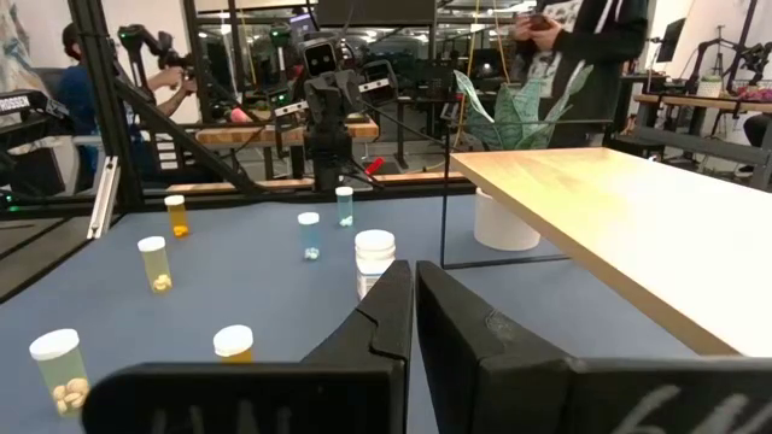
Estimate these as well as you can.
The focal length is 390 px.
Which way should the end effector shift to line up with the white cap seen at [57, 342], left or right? left
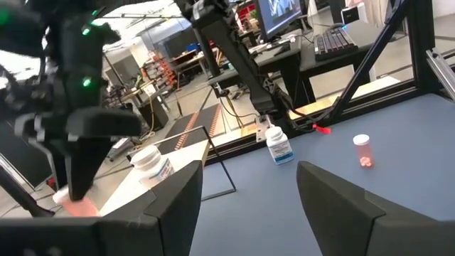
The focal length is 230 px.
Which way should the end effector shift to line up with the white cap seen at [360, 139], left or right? right
